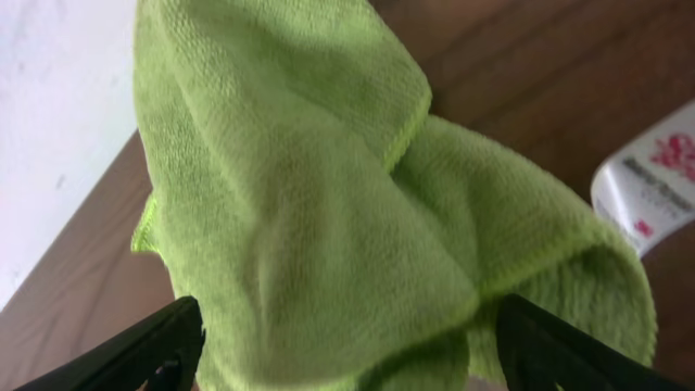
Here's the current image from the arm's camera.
Query: How far are the pincers' tips from the cloth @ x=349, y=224?
Result: About 0.027 metres from the cloth.
